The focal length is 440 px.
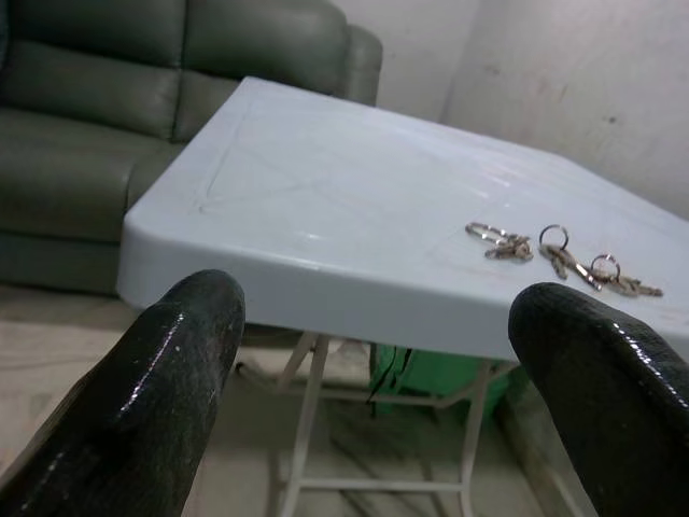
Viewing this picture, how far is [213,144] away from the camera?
0.407 meters

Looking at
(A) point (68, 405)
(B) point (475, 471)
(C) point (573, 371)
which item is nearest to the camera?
(A) point (68, 405)

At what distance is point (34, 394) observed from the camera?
943mm

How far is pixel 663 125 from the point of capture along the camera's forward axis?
91.7cm

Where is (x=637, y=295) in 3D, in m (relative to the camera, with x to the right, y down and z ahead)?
(0.226, 0.026, 0.340)

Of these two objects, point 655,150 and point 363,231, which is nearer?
point 363,231

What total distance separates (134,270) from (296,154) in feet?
0.900

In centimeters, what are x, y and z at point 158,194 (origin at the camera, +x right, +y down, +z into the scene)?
(-11.7, -4.2, 26.7)

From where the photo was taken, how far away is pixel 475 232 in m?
0.379

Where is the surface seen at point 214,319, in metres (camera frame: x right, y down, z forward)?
(-0.025, 0.011, 0.082)

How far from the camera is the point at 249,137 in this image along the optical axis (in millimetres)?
472

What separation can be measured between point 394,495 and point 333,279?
0.886 meters

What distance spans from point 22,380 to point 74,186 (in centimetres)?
44.8

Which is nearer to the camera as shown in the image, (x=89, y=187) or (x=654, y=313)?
(x=654, y=313)

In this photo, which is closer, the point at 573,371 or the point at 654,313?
the point at 573,371

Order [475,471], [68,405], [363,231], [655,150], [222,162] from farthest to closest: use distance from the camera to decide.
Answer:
[475,471], [655,150], [222,162], [363,231], [68,405]

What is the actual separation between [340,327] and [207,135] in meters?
0.282

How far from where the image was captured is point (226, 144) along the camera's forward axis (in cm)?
42.1

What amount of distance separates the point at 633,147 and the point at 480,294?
952mm

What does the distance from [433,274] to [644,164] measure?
36.37 inches

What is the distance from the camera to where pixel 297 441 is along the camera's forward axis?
75.9 cm

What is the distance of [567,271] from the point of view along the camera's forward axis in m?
0.345

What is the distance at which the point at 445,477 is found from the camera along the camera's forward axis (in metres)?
1.026
